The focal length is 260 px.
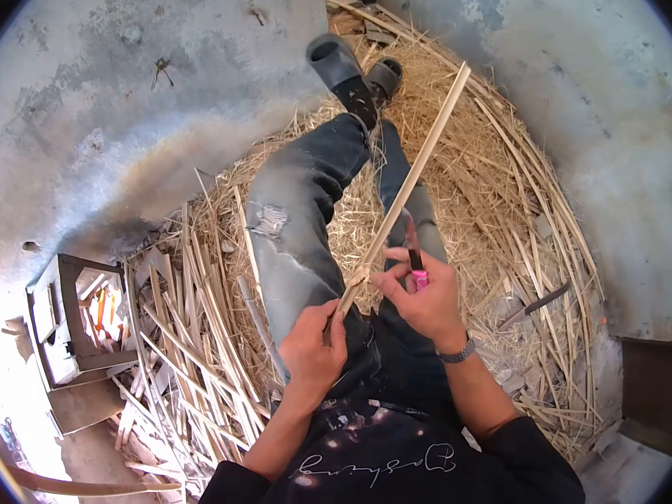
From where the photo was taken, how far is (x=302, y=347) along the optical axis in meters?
0.306

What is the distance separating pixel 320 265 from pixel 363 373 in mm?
222

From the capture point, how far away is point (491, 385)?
29.6 cm

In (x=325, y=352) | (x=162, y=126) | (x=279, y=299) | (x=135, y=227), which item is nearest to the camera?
(x=325, y=352)

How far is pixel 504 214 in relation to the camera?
2.517 feet

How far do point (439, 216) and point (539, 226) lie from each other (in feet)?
1.382

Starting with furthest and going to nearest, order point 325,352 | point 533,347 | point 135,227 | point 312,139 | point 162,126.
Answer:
1. point 135,227
2. point 533,347
3. point 162,126
4. point 312,139
5. point 325,352

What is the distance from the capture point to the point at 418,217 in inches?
20.86

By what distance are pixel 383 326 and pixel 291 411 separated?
0.258 metres

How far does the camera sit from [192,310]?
810 mm

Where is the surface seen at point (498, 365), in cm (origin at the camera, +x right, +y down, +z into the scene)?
(58.1, 40.6, 72.9)

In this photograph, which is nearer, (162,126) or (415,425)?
(415,425)

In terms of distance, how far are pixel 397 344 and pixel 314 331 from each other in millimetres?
230

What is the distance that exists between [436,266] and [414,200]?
0.956 feet

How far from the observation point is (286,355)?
0.321 meters

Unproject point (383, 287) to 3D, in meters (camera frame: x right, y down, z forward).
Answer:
(0.056, 0.042, 0.303)

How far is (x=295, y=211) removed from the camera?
321 millimetres

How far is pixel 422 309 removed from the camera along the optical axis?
11.35 inches

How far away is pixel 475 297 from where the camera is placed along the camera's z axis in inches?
29.66

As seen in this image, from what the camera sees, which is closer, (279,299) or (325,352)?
(325,352)

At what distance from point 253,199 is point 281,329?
0.616 feet

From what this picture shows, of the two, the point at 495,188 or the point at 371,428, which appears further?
the point at 495,188

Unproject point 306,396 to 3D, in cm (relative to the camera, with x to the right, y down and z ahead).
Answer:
(-4.0, 19.3, 30.9)
